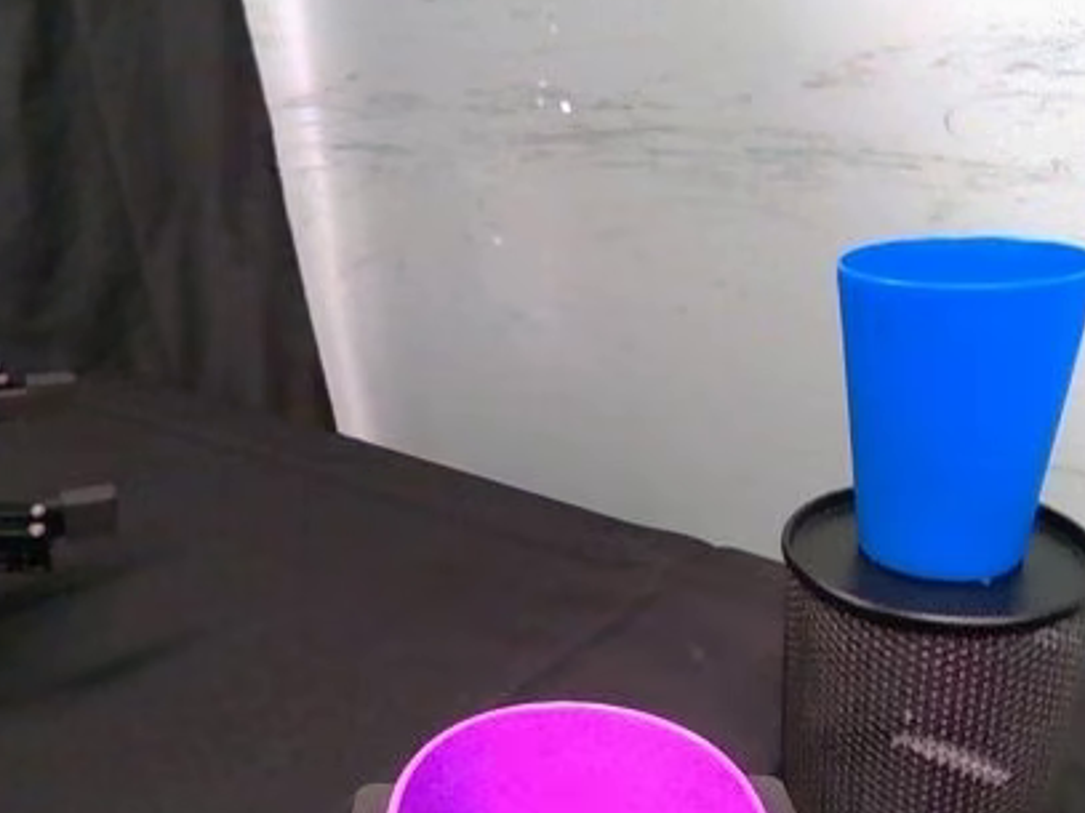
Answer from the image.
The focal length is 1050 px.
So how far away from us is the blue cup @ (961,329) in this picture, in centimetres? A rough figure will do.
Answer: approximately 24 centimetres
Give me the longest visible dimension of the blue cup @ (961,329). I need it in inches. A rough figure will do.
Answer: approximately 4 inches
